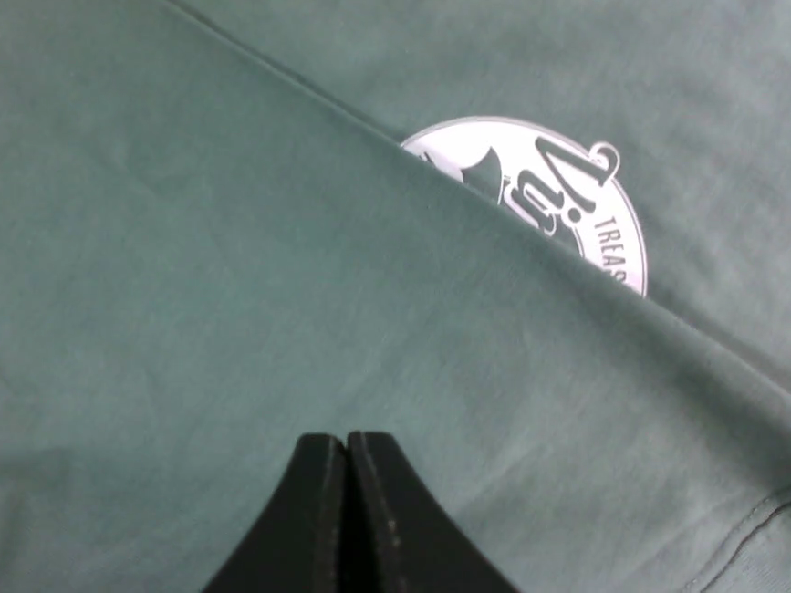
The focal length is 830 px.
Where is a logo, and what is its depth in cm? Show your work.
Pixel: (526, 167)
Opposite edges: (524, 219), (572, 141)
Span in the image = √((572 - 524)² + (219 - 141)²) = 92 px
Real span ≈ 2.6 cm
Depth = focal length × real span / span in the image = 830 × 2.6 / 92 = 23.5 cm
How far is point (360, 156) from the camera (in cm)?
22.0
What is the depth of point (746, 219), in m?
0.220
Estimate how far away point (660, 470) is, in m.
0.208
